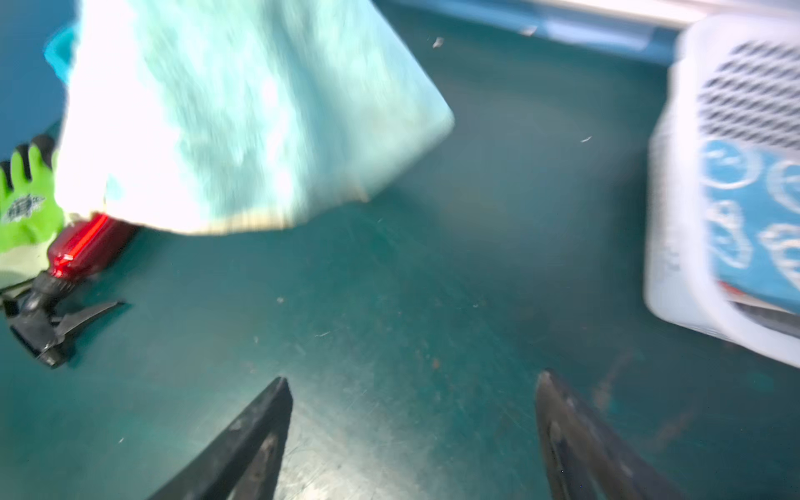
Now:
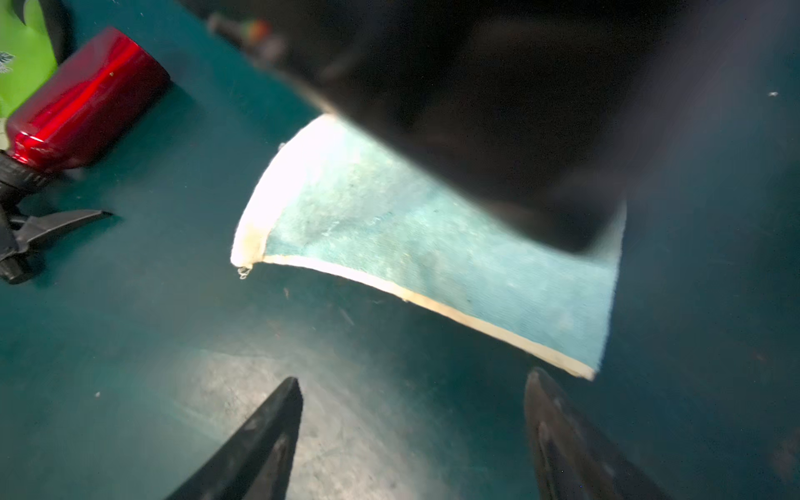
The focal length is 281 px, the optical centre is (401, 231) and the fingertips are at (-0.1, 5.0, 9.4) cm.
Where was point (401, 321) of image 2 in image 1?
[339, 346]
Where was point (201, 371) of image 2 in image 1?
[200, 409]
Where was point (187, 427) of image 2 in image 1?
[188, 453]
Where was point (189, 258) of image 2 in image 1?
[185, 327]
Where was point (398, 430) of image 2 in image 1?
[341, 425]
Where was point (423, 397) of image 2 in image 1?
[357, 398]
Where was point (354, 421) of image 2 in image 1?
[309, 424]
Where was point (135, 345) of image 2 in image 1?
[148, 399]
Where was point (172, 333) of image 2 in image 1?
[176, 385]
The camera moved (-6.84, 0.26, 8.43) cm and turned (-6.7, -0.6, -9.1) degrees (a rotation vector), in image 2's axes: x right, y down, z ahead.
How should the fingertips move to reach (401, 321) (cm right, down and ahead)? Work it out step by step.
Match in image 1: (339, 346)
Lens distortion: small
With the camera's turn undone = (339, 346) rotated by (6.7, 0.6, 9.1) degrees = (330, 299)
Shift in x = 330 - 401 = -71 px
Pixels from centre = 330 - 401 = -71 px
Depth = (focal length * move right - pixels from centre * move ahead) / shift = (281 * (-6.84) - (-71) * 8.43) / (-71) = (-1922.04 - (-598.53)) / (-71) = -1323.51 / (-71) = 18.6 cm
Right of the camera: about 0.0 cm
Down from the camera: about 5.6 cm
From the fingertips = (right, down, depth) - fingertips = (0.0, 5.6, 18.6) - (-0.1, 5.0, 9.4) = (0.1, 0.6, 9.2) cm
Would the fingertips close on that exact spot? no
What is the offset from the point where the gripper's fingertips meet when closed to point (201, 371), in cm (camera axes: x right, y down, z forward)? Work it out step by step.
Match in image 1: (200, 409)
Lens distortion: small, but non-square pixels can throw off triangulation
Estimated depth: about 18.8 cm
Right of the camera: about -13.5 cm
Down from the camera: about 8.8 cm
From the fingertips = (right, down, depth) - fingertips = (-13.5, 8.8, 18.8) - (-0.1, 5.0, 9.4) = (-13.4, 3.8, 9.4) cm
Would the fingertips close on that exact spot? no
